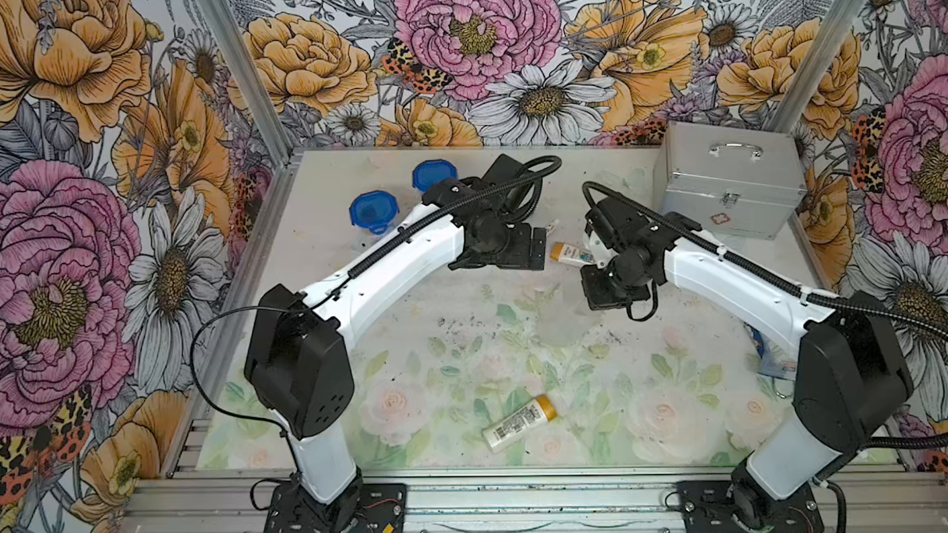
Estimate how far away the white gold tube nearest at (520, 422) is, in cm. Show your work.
Edges: (487, 441), (554, 403)
True span ≈ 12.3 cm
Apparent span = sqrt((554 - 487)^2 + (441 - 403)^2) = 77 px
Focal length ≈ 510 px
Distance = focal length * true span / apparent span = 510 * 12.3 / 77 = 81.5 cm
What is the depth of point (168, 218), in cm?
85.4
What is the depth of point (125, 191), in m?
0.757
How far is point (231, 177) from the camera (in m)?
1.055
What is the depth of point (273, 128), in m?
1.202
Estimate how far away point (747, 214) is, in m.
1.025
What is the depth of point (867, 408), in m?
0.464
